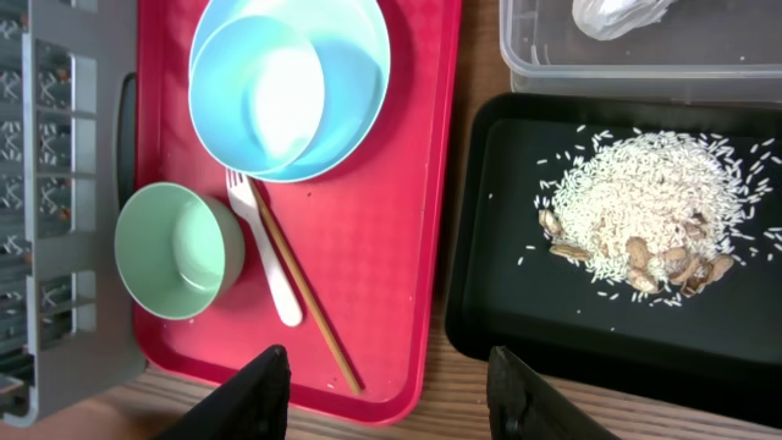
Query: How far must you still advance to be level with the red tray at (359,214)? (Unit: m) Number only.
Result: 0.236
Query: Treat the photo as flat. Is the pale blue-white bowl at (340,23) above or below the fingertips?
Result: above
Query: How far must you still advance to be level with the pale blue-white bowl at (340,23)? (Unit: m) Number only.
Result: 0.282
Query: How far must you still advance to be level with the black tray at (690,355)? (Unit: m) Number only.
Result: 0.142
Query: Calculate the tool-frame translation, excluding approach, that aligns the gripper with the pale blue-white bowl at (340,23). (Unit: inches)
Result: left: 1.6; up: 3.2
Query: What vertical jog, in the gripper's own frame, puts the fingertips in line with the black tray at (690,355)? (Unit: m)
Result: down: 0.131
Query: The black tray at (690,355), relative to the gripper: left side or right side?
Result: right
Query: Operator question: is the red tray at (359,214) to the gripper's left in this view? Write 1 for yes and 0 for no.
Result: 1
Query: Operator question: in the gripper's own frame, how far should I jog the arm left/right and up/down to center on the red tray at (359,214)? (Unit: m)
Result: left: 0.025; down: 0.065
